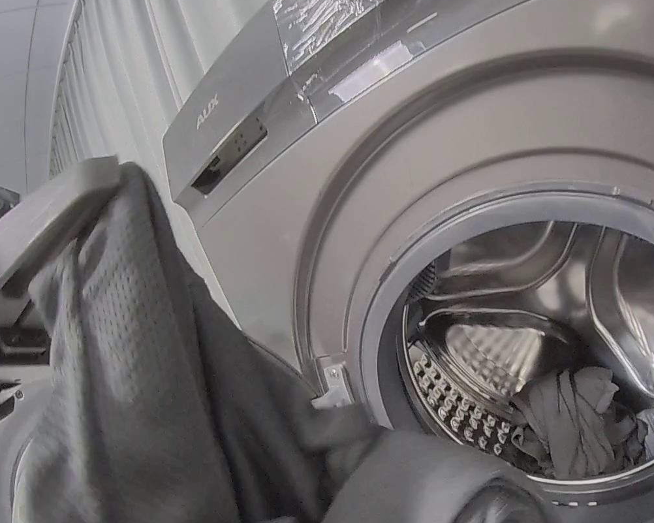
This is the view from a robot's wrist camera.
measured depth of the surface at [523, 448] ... 310 millimeters
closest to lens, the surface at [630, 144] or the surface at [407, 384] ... The surface at [630, 144]
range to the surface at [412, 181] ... 224 millimeters
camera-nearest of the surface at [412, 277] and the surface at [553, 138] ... The surface at [553, 138]
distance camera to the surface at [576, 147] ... 155 millimeters
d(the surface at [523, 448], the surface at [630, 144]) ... 340 millimeters
